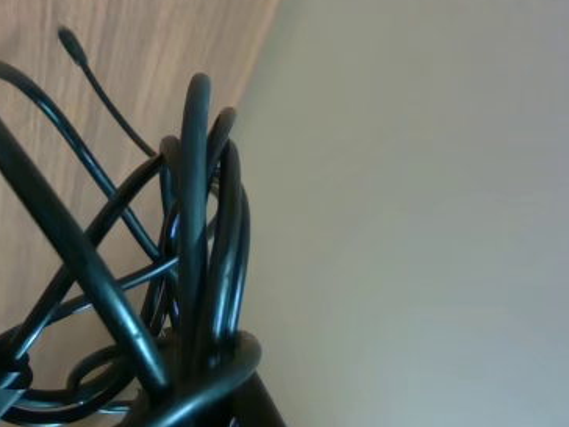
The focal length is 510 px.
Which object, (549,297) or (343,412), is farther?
(343,412)

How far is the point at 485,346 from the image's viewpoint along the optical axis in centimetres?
54.3

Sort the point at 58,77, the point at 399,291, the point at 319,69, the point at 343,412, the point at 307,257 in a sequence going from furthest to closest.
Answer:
the point at 343,412
the point at 307,257
the point at 399,291
the point at 319,69
the point at 58,77

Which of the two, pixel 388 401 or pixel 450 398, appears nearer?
pixel 450 398

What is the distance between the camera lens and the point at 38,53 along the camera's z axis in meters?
0.273

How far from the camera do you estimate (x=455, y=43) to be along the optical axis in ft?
1.453

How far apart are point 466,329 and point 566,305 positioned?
9.3 centimetres

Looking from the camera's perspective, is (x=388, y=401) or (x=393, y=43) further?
(x=388, y=401)

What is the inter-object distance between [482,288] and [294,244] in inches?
7.86

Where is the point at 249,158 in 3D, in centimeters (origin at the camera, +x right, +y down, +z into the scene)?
(-4.2, -6.4, 58.7)

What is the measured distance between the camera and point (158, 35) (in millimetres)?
358

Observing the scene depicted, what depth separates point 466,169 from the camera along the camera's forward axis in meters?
0.481

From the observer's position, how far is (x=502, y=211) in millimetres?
482

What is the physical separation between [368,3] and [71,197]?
1.016ft

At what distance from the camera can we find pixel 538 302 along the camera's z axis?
1.642ft

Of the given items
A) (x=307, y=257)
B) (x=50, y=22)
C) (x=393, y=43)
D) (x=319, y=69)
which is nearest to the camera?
(x=50, y=22)

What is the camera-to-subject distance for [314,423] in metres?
0.709

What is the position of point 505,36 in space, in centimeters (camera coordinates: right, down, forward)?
(17.3, -14.1, 42.5)

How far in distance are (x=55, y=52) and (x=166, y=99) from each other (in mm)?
142

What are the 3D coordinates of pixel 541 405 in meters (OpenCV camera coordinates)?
(0.247, 0.187, 0.540)

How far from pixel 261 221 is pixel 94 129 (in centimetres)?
28.7

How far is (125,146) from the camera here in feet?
1.357

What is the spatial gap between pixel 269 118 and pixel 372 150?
117mm
